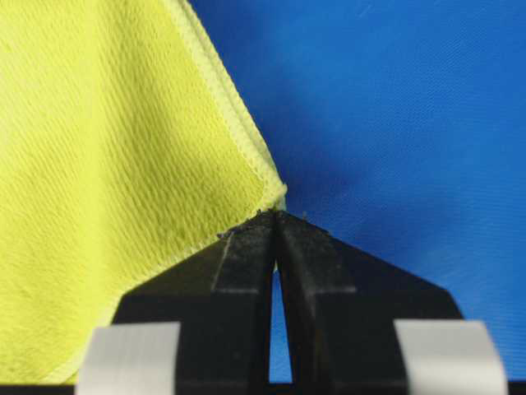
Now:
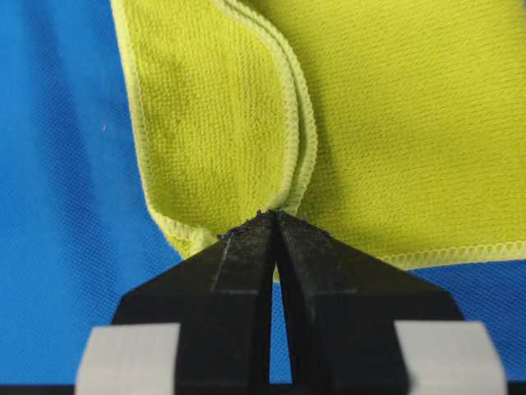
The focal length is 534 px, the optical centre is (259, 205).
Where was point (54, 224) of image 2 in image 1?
out of view
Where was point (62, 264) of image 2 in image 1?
out of view
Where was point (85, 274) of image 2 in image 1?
out of view
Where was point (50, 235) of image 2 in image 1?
out of view
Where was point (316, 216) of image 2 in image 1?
out of view
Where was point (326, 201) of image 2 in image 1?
out of view
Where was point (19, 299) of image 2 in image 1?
out of view
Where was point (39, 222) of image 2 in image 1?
out of view
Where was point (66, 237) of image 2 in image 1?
out of view
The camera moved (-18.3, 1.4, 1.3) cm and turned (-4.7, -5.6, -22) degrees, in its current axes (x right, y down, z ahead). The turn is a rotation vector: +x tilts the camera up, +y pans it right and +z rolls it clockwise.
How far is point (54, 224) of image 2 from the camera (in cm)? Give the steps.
Match in image 1: out of view, so can't triangulate
Depth ≈ 22.0 cm
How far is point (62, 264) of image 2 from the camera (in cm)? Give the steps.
Match in image 1: out of view, so can't triangulate
Depth ≈ 21.9 cm
